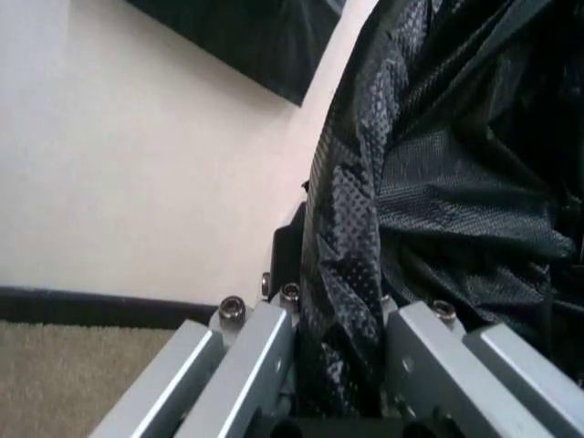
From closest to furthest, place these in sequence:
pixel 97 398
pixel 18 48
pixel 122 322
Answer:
pixel 18 48 → pixel 97 398 → pixel 122 322

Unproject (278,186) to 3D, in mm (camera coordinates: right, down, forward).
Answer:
(-21, -51, 557)

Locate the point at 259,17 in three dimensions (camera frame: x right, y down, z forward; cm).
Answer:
(-4.1, -20.4, 39.0)

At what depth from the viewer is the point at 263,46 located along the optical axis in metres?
0.41

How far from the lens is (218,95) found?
437 millimetres

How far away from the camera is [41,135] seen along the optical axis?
0.37 meters

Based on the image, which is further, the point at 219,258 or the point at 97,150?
the point at 219,258

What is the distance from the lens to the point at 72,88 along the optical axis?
0.36 metres

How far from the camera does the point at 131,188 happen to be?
0.44 metres

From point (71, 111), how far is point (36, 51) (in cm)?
5.7

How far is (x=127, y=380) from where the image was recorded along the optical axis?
0.49 m

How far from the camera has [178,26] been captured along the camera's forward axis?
356 millimetres

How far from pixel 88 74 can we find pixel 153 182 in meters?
0.14

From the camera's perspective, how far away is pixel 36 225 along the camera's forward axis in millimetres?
410

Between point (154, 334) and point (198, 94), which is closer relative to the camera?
point (198, 94)

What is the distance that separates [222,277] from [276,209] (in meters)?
0.15

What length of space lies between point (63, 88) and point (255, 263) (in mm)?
381

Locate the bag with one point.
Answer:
(411, 183)
